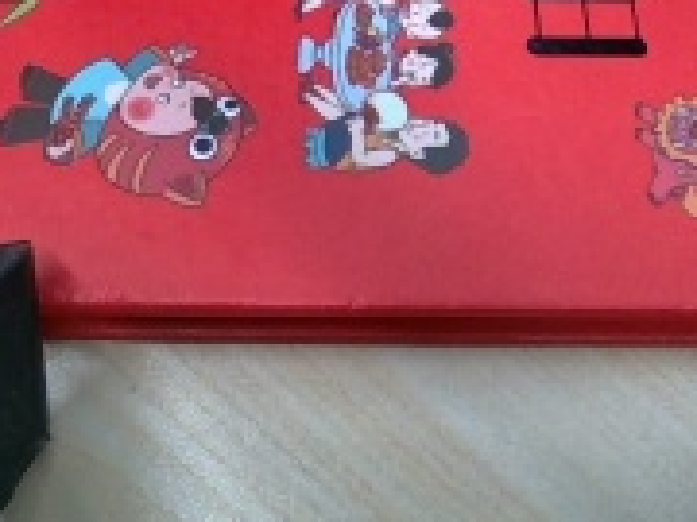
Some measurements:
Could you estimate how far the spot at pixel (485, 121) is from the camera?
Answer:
Somewhere near 9.6 cm.
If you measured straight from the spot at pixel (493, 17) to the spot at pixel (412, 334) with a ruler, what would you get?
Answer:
Estimated: 4.1 cm.
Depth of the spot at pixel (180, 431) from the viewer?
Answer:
The spot at pixel (180, 431) sits about 9.5 cm away.
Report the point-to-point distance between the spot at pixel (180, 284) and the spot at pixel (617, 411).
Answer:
About 5.1 cm, straight-line.
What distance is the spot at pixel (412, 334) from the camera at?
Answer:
The camera is 8.9 cm from the spot at pixel (412, 334).
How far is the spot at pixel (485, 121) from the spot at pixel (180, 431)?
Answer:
I'd say 4.9 cm.
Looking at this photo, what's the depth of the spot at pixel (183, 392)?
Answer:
8.6 cm.
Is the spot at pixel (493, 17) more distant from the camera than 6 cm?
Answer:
yes
